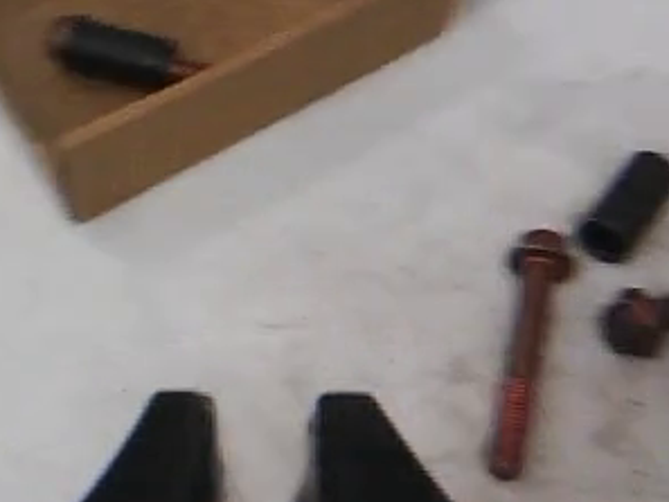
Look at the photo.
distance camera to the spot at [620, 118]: 37.8 centimetres
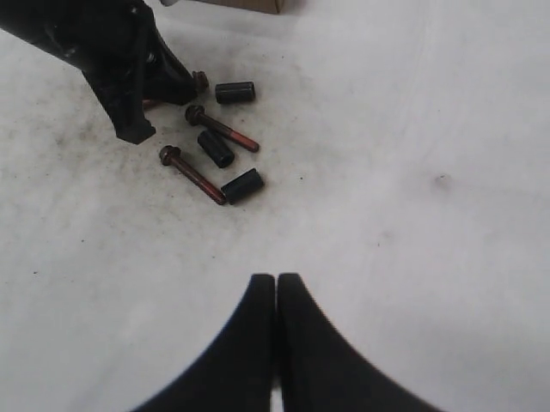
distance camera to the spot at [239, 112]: 38.8 centimetres
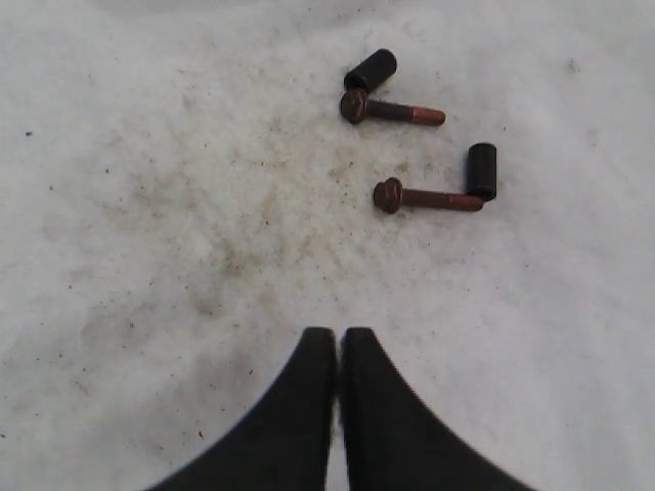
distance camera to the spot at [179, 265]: 22.9 centimetres
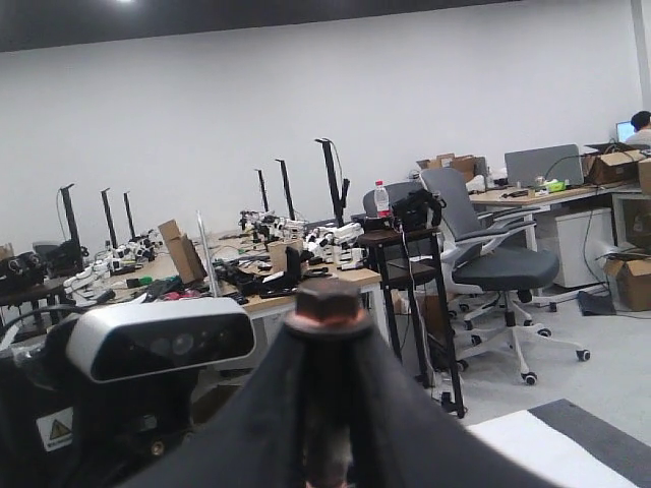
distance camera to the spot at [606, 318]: 286.7 centimetres
